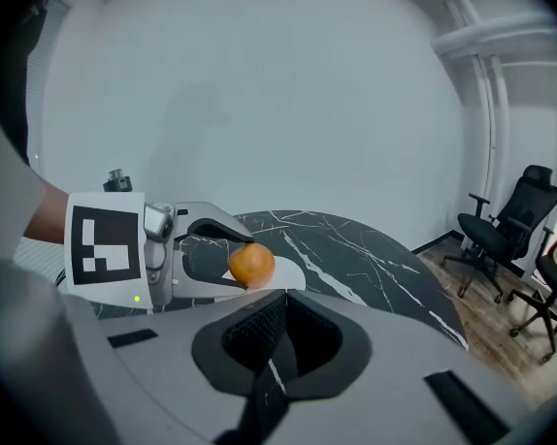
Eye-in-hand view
- Need depth of pixel (370, 174) from the camera. [centimetres] Round it. Digits only.
= 73
- closer to camera: pixel (344, 258) or pixel (250, 273)?
= pixel (250, 273)
- Pixel (314, 229) is how far from the camera, in centimetres? Round it. Digits only.
= 41
- Depth-wise, pixel (164, 152) or pixel (337, 193): which comes first?
= pixel (164, 152)
- Depth to pixel (245, 216), please. [centimetres] Round it. Digits only.
= 59
- Let me check the distance from pixel (245, 216) to pixel (370, 174). [centimetres] Round it. Digits only.
= 73
